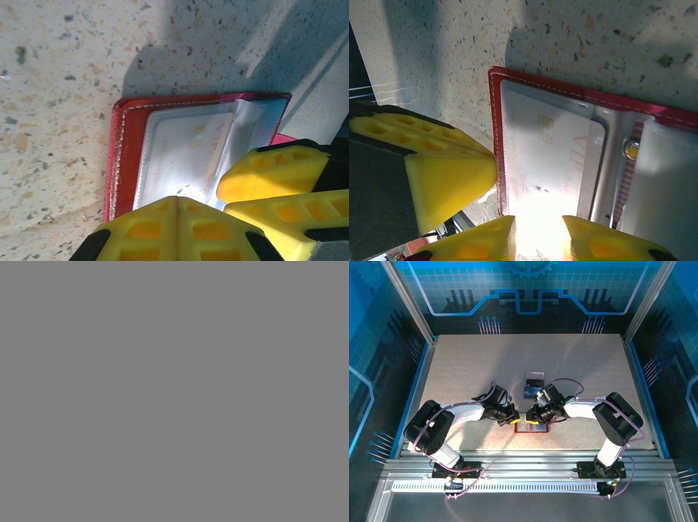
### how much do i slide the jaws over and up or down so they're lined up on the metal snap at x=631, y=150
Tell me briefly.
0.030 m to the right and 0.038 m up should do it.

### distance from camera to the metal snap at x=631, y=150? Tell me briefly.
0.073 m or so.

